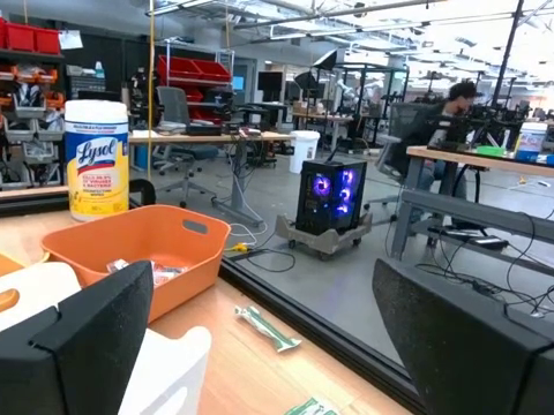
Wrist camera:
Question: How far is it, along the gripper's heading, from the fingertips to the green-and-white strip packet at pixel (248, 312), in millimetres? A rough figure will do. Tell me briefly.
Answer: 267 mm along the approach axis.

